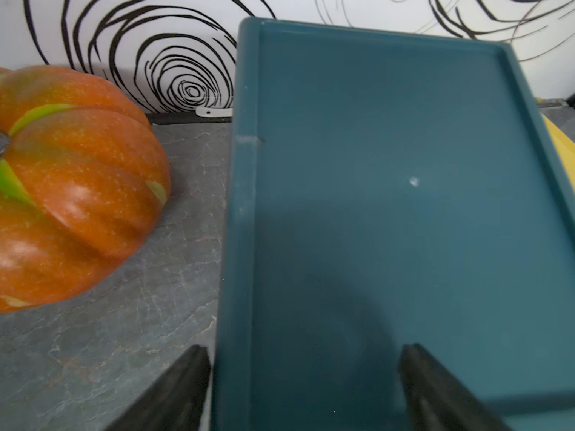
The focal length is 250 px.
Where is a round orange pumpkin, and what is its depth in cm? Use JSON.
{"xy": [51, 213], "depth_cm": 19.7}
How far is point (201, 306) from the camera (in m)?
0.30
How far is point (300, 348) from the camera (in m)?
0.10
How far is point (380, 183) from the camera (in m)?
0.13
